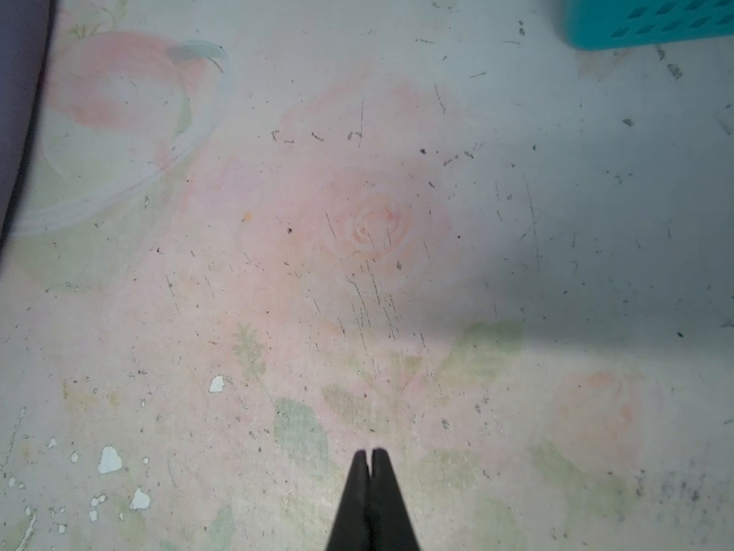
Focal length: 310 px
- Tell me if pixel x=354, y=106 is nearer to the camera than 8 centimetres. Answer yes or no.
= no
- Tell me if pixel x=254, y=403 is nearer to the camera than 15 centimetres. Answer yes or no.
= no
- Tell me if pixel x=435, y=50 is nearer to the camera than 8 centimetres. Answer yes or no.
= no
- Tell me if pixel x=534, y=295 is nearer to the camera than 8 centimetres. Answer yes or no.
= no
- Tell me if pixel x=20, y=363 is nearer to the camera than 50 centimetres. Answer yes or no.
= yes
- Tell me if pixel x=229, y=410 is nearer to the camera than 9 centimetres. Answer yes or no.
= no
